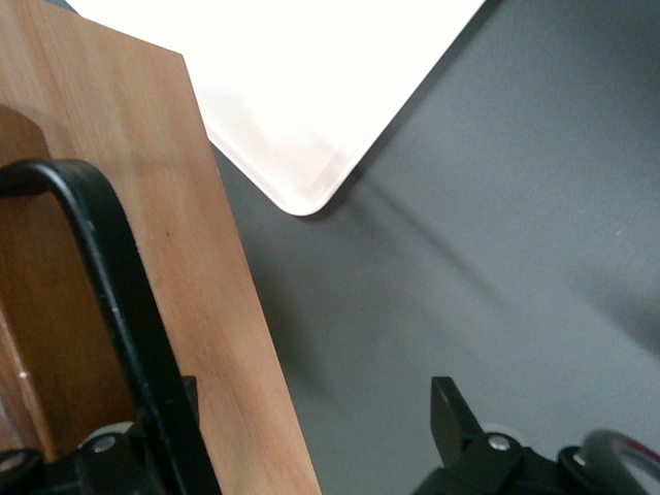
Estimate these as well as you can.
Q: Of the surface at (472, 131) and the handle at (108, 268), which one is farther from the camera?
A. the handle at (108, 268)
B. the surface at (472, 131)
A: B
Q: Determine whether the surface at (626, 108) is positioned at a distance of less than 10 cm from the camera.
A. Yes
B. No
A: B
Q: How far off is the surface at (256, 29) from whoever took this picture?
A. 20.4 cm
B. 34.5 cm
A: B
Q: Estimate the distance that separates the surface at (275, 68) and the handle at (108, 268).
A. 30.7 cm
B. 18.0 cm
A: A
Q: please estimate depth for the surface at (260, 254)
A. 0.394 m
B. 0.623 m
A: A
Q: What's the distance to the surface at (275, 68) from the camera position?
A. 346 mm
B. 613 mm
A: A
